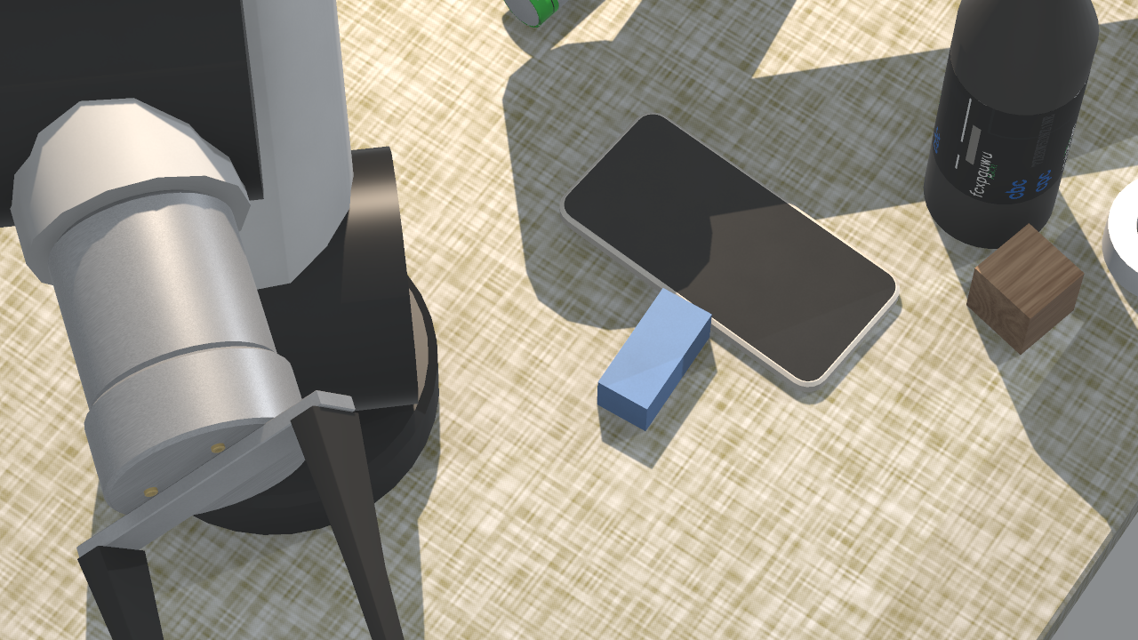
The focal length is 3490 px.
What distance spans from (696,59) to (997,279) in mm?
189

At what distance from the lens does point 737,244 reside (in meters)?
1.56

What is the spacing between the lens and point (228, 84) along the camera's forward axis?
1238 millimetres

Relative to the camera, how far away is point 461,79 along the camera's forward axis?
1.61m

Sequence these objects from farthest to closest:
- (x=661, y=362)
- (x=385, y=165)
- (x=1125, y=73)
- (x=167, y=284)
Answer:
(x=1125, y=73) > (x=661, y=362) > (x=385, y=165) > (x=167, y=284)

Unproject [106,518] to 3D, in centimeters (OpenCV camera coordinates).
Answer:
(-20.0, 8.6, 150.5)

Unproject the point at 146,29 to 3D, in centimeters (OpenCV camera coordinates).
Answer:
(-15.0, -10.3, 123.4)

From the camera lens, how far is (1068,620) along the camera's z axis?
7.942 ft

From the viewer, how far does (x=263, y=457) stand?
120.9cm

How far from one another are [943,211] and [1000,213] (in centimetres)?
3.1

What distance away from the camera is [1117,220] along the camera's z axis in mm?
1559

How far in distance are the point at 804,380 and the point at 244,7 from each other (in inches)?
13.58

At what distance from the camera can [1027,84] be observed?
1.45 m

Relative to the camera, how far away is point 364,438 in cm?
148.5

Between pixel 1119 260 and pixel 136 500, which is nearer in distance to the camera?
pixel 136 500

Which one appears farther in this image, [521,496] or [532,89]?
[532,89]

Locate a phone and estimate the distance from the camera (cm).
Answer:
(730, 251), 156.1 cm

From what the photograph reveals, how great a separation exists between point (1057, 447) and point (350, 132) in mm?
352
